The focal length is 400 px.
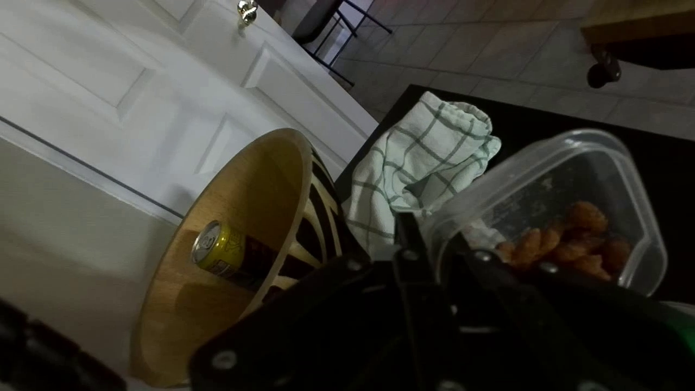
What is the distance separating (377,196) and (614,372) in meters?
0.30

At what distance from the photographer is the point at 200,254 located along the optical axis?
0.44 meters

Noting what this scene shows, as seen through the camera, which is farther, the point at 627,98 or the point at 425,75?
the point at 425,75

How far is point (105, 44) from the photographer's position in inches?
37.94

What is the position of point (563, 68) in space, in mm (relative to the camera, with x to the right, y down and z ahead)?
(820, -498, 1534)

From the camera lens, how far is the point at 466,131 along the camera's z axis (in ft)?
1.31

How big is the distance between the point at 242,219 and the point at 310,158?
23.6cm

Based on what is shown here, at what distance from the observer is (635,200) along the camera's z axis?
0.16 metres

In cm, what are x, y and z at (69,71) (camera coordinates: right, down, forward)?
(-62.4, -28.0, 88.4)

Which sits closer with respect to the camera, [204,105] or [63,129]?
[63,129]

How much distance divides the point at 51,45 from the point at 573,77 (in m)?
1.59

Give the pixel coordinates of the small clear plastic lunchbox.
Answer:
(543, 190)

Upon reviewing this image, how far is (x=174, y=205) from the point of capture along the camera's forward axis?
982mm

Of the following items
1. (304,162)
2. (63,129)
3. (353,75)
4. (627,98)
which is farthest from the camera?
(353,75)

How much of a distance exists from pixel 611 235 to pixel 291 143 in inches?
13.90

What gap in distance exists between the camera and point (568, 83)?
4.840 ft

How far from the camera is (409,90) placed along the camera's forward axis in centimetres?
64.9

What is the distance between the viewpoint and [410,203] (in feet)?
1.43
